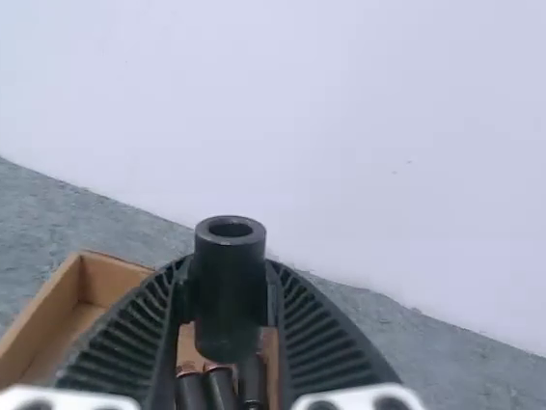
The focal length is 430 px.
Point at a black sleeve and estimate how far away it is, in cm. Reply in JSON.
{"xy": [230, 247], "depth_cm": 10.7}
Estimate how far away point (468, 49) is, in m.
0.349
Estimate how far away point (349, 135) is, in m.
0.388
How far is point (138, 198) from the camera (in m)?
0.438
